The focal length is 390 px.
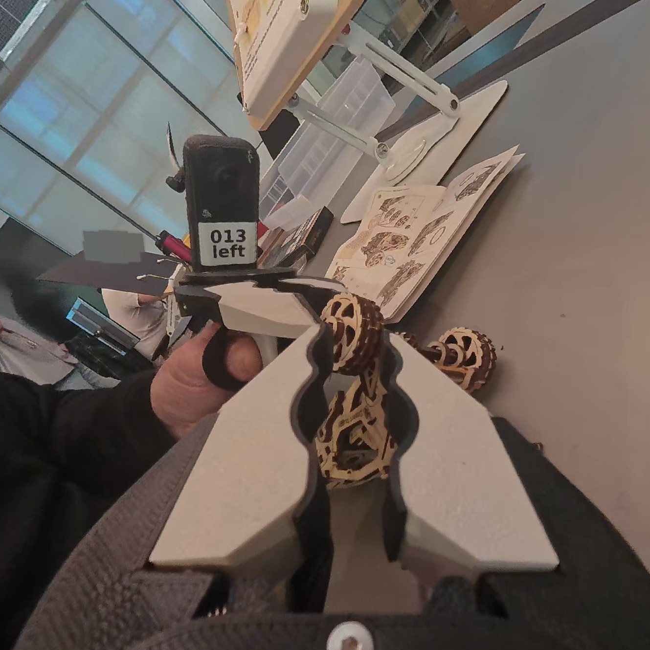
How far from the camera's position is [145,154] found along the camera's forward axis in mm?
5027

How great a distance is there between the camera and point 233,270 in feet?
0.989

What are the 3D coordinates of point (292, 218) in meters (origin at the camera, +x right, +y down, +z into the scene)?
(-0.059, -0.198, 0.813)

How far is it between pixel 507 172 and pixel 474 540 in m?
0.290

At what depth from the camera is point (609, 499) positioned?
119 millimetres

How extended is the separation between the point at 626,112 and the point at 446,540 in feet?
0.960

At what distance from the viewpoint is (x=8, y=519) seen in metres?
0.275

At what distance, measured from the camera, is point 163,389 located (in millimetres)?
261

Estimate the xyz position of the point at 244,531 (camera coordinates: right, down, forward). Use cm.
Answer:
(-1.4, 3.6, 6.4)

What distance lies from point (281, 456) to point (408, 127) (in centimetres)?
64.5

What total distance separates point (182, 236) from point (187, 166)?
16.814 feet

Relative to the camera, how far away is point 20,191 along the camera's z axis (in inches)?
184.57

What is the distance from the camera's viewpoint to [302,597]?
0.186 m

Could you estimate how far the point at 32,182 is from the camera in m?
4.718

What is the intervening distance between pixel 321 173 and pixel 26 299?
3.628m

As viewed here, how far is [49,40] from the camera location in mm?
4609

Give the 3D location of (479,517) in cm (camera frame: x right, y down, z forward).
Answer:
(2.8, 3.5, 6.4)

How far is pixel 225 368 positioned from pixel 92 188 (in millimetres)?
5526
